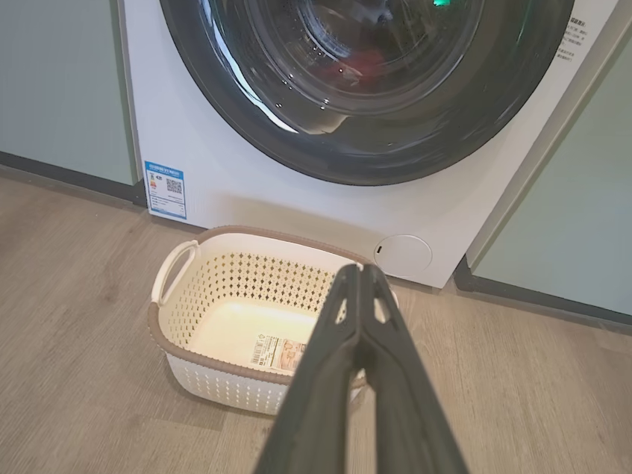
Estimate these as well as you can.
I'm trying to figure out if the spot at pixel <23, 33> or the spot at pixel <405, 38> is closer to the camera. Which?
the spot at pixel <405, 38>
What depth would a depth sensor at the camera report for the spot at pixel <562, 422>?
about 59.0 cm
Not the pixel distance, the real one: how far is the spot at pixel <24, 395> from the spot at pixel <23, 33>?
about 50.7 cm
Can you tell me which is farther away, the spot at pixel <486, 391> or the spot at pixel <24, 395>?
the spot at pixel <486, 391>
